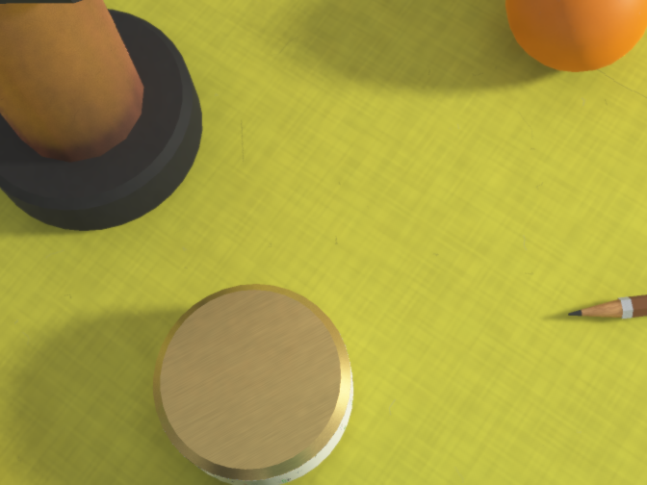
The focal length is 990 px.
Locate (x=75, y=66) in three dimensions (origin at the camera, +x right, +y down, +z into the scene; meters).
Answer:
(-0.099, -0.070, 0.397)

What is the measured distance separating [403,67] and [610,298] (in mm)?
154

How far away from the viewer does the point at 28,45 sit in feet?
1.211

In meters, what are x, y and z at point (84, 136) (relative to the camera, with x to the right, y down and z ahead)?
(-0.106, -0.047, 0.440)

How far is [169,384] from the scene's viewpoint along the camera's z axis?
0.421 m

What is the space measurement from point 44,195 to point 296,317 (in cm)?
13.0

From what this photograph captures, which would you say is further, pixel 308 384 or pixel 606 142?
pixel 606 142

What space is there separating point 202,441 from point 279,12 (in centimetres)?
23.2

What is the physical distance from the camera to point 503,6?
514 millimetres

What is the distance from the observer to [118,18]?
0.485 metres

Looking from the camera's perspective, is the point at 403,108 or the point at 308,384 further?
the point at 403,108

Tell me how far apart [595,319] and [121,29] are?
0.264 m

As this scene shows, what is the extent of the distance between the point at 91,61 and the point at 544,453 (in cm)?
25.5

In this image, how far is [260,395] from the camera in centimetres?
41.7

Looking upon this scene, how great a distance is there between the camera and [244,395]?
1.369 feet

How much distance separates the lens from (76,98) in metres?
0.413

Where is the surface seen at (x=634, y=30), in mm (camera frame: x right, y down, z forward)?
(142, -97, 455)

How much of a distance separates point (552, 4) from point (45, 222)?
26.0 centimetres

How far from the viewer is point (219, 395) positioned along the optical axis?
16.45 inches

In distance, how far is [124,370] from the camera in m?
0.460
